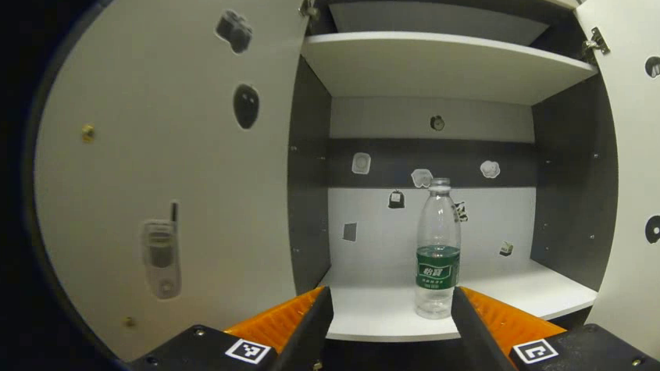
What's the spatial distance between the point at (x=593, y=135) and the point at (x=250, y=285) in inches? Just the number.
21.0
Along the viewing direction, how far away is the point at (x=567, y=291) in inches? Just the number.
9.4
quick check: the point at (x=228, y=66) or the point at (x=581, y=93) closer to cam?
point at (x=228, y=66)
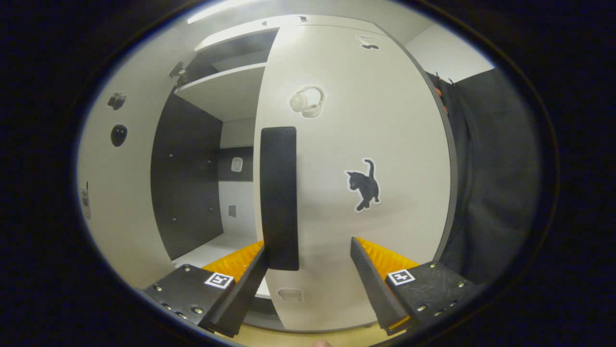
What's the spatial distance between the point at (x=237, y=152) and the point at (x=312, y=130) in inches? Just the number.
15.1
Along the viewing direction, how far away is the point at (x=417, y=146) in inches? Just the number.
5.9
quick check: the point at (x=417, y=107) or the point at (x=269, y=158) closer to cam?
point at (x=269, y=158)
